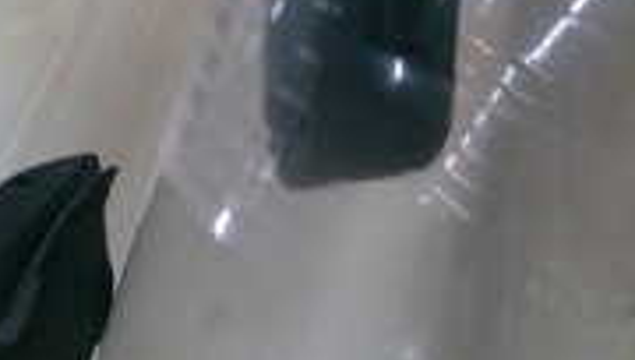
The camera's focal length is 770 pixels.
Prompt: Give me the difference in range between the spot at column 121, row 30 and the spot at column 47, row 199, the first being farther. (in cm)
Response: The gap is 14.0 centimeters.

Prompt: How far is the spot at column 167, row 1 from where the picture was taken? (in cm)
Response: 22.5 centimeters or so.

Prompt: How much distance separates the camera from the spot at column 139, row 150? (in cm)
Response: Roughly 20.1 centimeters from the viewpoint.

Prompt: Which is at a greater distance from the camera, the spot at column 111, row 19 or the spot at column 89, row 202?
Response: The spot at column 111, row 19 sits farther back.

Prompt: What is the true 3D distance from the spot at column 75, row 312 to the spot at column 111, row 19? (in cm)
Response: My estimate is 15.8 centimeters.

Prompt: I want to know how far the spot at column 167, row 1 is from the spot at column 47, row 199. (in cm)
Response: About 15.2 centimeters, straight-line.

